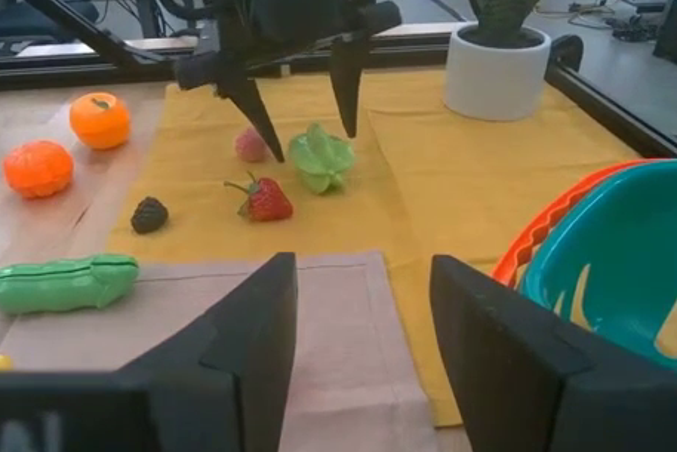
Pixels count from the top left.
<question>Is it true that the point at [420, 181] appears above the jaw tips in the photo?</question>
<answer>Yes.</answer>
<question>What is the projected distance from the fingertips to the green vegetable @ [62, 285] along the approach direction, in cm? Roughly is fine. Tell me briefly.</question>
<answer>15 centimetres in the pointing direction.</answer>
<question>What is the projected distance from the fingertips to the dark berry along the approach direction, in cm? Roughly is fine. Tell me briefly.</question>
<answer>23 centimetres in the pointing direction.</answer>
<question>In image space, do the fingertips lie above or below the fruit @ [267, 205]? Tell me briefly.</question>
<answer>In the frame, the fingertips are below the fruit @ [267, 205].</answer>
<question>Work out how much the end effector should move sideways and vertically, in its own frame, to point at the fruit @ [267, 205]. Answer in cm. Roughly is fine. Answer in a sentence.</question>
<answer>Move 5 centimetres left and 6 centimetres down.</answer>
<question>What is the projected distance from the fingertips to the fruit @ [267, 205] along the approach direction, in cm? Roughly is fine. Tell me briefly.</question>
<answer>24 centimetres in the pointing direction.</answer>
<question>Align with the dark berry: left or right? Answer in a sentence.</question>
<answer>It's left for the dark berry.</answer>
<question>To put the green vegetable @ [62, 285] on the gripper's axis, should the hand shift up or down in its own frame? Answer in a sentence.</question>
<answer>You'd move down.</answer>
